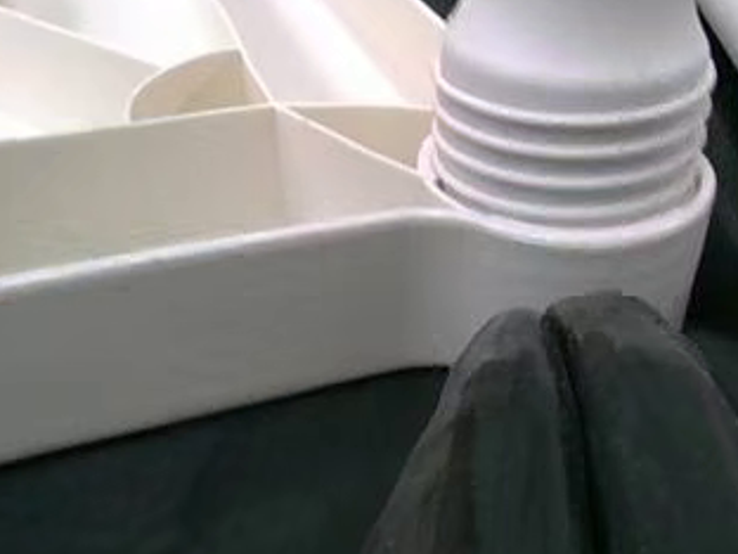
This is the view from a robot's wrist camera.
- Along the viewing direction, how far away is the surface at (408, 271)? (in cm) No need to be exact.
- 15 cm
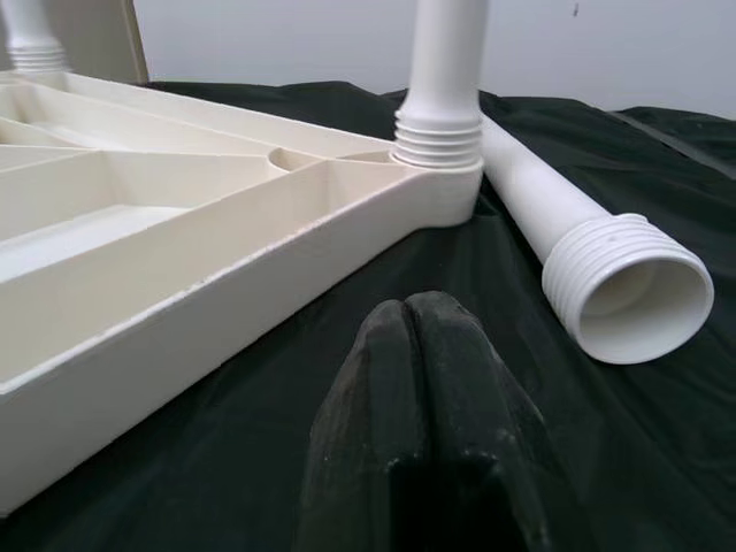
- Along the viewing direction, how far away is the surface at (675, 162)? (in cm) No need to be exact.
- 34 cm
